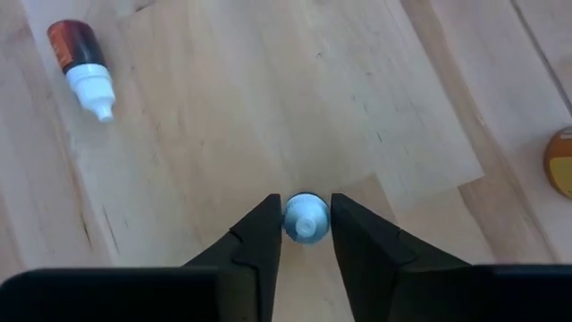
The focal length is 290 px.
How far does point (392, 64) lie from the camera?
135 millimetres

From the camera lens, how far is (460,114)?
131 millimetres

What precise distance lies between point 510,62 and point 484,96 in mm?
19

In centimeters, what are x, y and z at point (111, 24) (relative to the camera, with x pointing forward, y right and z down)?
(15.1, -9.0, -7.0)

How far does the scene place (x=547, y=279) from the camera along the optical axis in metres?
0.04

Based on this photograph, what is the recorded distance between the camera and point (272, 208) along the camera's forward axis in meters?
0.09

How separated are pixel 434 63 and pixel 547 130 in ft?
0.18

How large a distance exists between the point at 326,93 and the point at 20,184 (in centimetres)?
16.3

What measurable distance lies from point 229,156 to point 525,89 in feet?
0.45

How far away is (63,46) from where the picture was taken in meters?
0.13

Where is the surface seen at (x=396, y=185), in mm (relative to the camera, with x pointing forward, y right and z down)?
(131, 50, 12)

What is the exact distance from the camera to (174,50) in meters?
0.15

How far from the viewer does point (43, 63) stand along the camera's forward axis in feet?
0.50

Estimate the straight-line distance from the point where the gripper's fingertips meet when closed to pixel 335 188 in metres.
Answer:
0.03

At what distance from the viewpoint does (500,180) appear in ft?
0.42

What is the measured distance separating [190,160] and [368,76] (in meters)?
0.09

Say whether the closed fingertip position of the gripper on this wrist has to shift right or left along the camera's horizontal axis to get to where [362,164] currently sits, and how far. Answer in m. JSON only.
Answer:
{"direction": "right", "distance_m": 0.025}

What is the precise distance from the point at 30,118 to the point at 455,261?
0.20 m

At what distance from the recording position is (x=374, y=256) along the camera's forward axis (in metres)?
0.07

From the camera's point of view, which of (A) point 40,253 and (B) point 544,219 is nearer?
(B) point 544,219

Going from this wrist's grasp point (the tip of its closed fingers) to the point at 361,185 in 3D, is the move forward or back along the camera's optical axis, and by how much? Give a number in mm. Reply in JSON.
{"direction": "forward", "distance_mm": 24}

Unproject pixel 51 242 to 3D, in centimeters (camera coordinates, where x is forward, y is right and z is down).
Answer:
(14.6, -11.8, 4.2)

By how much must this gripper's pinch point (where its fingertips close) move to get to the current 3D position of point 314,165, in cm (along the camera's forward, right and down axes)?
(2.7, 0.3, -1.5)

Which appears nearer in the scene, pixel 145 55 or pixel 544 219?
pixel 544 219
